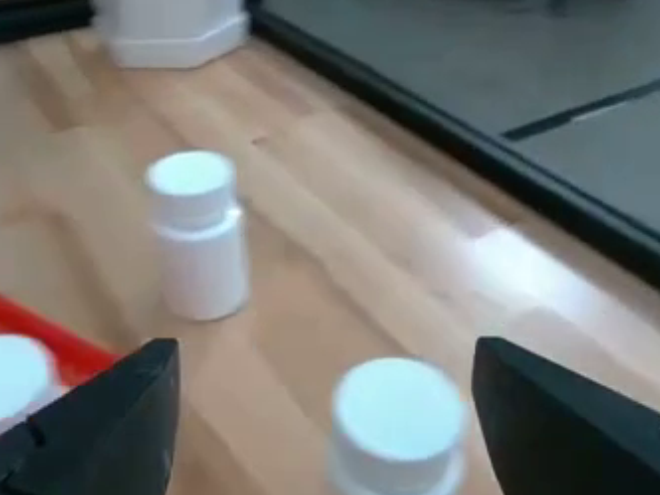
To put the cap at column 396, row 398 where the bottle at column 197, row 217 is, should it go right or left in the photo? Return JSON.
Answer:
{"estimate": "left"}
In the robot's view, is the bottle wider than 0.07 m? Return JSON.
Answer:
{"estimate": false}
Looking at the gripper camera image, is the cap at column 396, row 398 narrower than 0.02 m? Return JSON.
Answer:
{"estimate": false}
